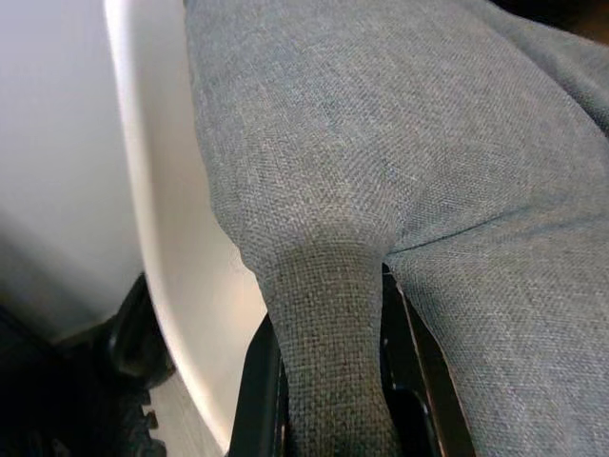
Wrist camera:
### I'm wondering how far the spot at column 302, row 153 is from the spot at column 505, row 212.
A. 20.2 centimeters
B. 11.4 centimeters
C. 6.5 centimeters
D. 3.7 centimeters
C

### Pick the farther one: the spot at column 359, row 61 or the spot at column 334, row 255.
A. the spot at column 334, row 255
B. the spot at column 359, row 61
B

### Which is farther away in this picture, the spot at column 274, row 389 or the spot at column 505, row 212?
A. the spot at column 505, row 212
B. the spot at column 274, row 389
A

### What's the distance to the spot at column 346, row 24 from the camera position?
A. 12.5 centimeters
B. 26.0 centimeters
A

### i need the depth for the spot at column 302, row 153
A. 9.0 centimeters
B. 5.6 centimeters
A

### Find the distance between the spot at column 314, row 188 and the camera.
A. 4.1 centimeters
B. 8.3 centimeters
C. 5.8 centimeters
B

